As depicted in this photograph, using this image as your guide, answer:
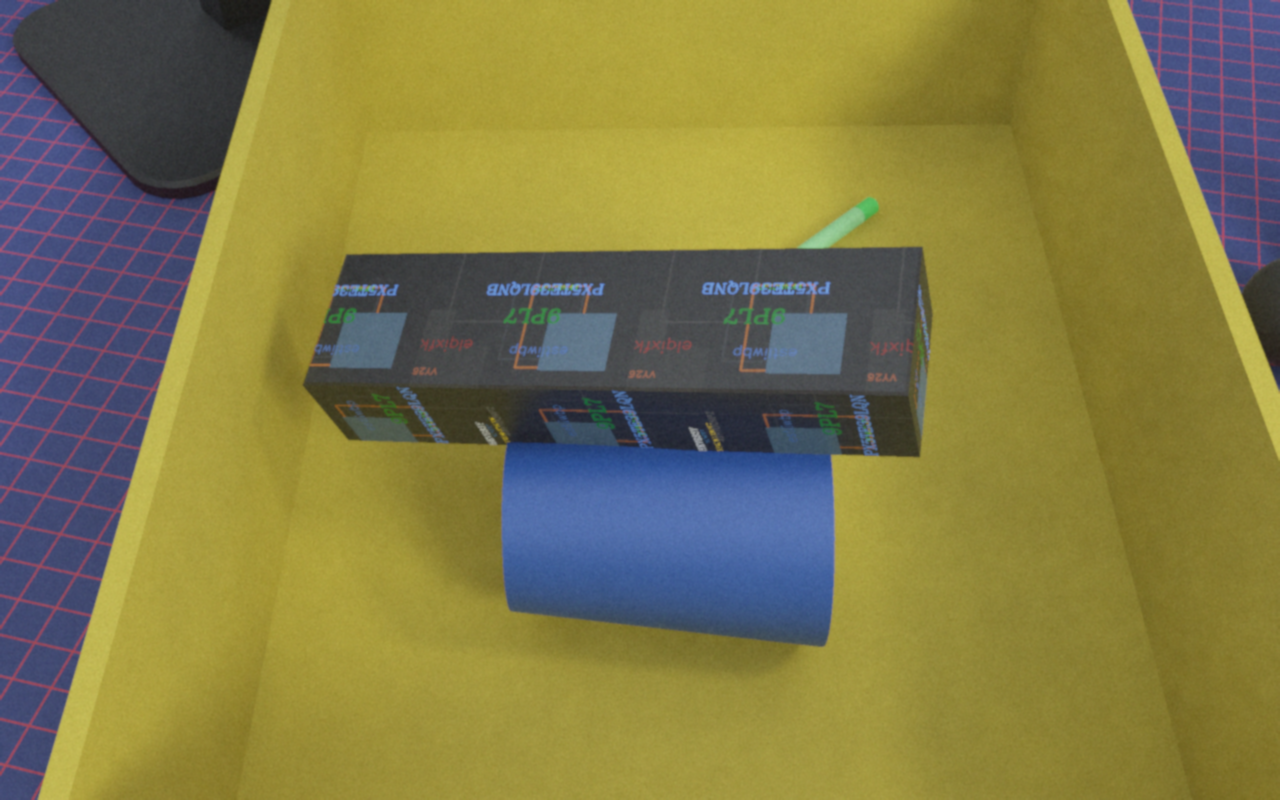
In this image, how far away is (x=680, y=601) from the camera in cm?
43.6

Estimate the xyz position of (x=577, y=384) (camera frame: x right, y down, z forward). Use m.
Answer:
(-0.018, -0.004, 0.417)

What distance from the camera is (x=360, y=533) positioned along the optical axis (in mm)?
510

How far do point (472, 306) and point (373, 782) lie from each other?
148 mm

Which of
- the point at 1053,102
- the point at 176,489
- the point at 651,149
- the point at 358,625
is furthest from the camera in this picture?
the point at 651,149

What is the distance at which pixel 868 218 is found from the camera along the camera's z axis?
0.612 m

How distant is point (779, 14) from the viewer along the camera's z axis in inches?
24.11

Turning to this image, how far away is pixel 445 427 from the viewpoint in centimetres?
45.1

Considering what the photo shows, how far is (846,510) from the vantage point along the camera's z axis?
51.3 cm

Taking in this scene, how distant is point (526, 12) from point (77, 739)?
37.8cm

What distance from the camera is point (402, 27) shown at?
2.024 feet

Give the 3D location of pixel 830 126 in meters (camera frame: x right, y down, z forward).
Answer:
(0.085, -0.122, 0.656)

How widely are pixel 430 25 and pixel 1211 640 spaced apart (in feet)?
1.280

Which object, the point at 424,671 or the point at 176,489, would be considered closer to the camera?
the point at 176,489

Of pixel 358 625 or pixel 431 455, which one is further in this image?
pixel 431 455

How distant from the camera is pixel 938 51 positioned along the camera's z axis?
0.626 m

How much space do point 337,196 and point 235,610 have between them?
8.22 inches
